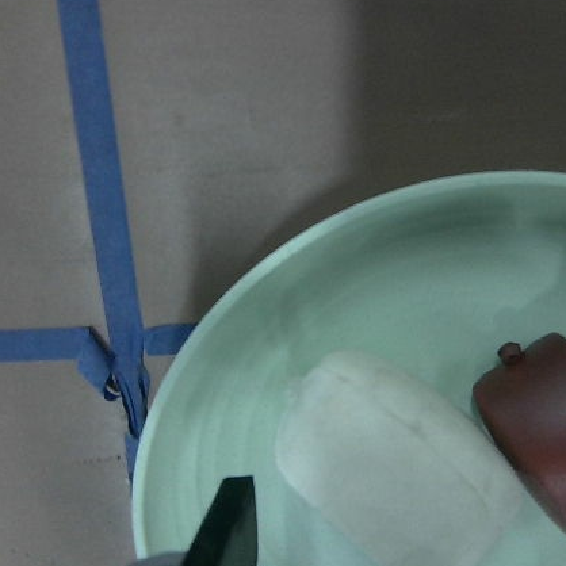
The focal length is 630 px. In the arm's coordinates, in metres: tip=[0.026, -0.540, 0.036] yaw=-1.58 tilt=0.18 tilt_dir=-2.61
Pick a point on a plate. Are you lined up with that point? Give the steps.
Plate: pixel (438, 271)
Going straight down, the gripper lands at: (416, 499)
Error right in the image ≈ 0.012 m
Error up in the image ≈ 0.051 m
Image right, in the arm's axes = (cos(yaw), sin(yaw)) = (cos(-1.58), sin(-1.58)) = (-0.009, -1.000)
Image up, in the arm's axes = (-sin(yaw), cos(yaw)) = (1.000, -0.009)
Move = error right * image right + error up * image up = 0.012 * (-0.009, -1.000) + 0.051 * (1.000, -0.009) = (0.051, -0.012) m
New position = tip + move = (0.026, -0.540) + (0.051, -0.012) = (0.077, -0.552) m
Length of the move = sqrt(0.051^2 + (-0.012)^2) = 0.052 m
Lined up (within 0.02 m)? 0.052 >= 0.02, so no
